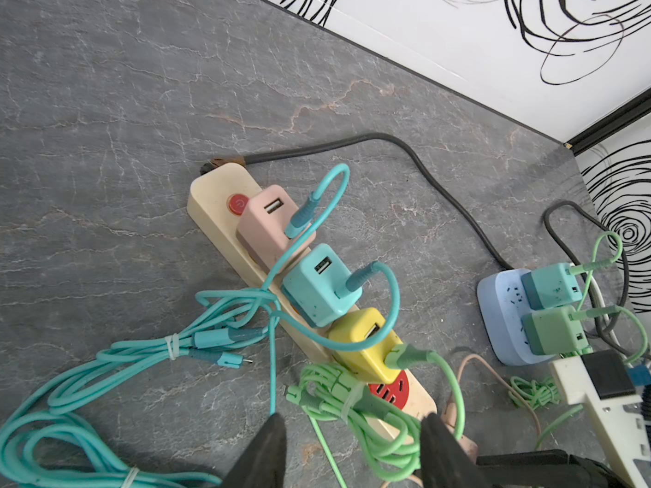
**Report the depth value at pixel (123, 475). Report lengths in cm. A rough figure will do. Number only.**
17

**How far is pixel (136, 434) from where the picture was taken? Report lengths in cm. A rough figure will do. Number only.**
19

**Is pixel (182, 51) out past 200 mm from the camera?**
yes

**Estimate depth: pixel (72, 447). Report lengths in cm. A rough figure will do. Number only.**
18

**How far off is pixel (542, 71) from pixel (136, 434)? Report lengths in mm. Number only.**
699

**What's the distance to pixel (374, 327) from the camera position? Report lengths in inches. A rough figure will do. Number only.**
7

